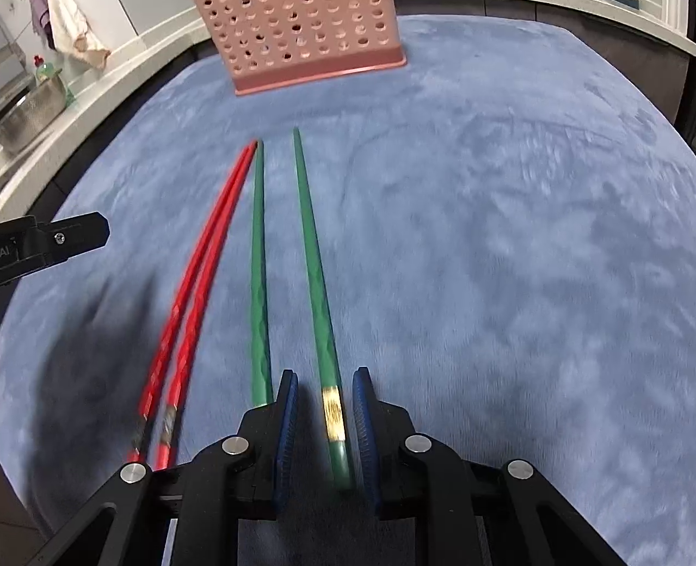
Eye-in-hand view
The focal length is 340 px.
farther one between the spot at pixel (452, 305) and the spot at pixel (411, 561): the spot at pixel (452, 305)
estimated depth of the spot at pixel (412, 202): 7 inches
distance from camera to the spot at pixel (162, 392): 6 inches
